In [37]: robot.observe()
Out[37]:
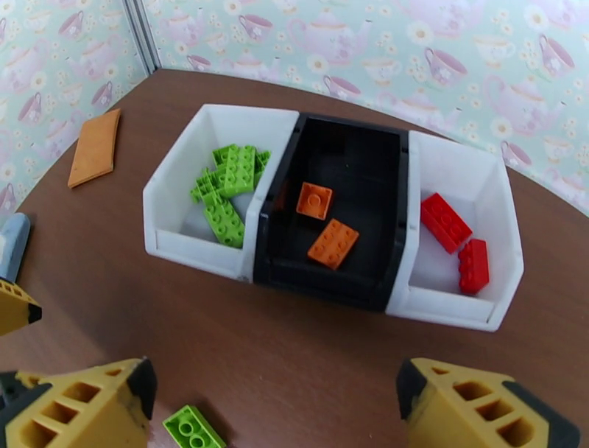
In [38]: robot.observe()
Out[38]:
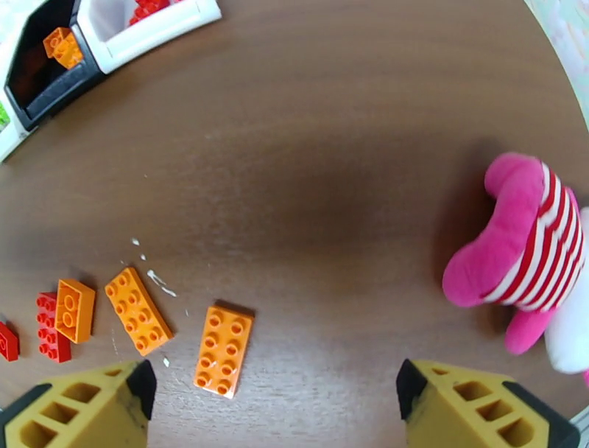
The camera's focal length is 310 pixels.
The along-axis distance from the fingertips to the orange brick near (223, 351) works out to 78 mm.
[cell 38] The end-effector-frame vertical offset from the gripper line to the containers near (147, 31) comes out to 142 mm up.
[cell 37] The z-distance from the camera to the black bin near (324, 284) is 257 mm.
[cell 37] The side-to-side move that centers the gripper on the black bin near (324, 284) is 32 mm right.
